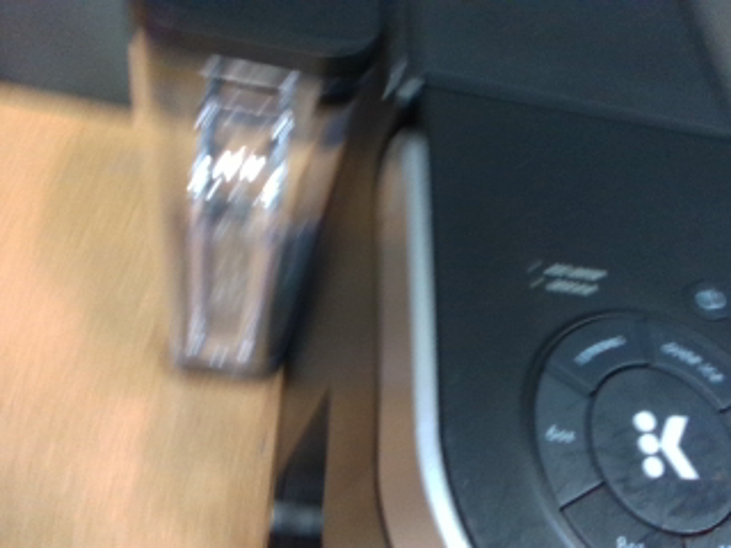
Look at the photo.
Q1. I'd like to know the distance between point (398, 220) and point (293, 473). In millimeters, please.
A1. Roughly 238 millimetres in a straight line.

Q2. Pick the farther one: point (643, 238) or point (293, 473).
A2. Point (293, 473) is the more distant one.

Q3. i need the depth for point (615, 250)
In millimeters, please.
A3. 191 millimetres, roughly.

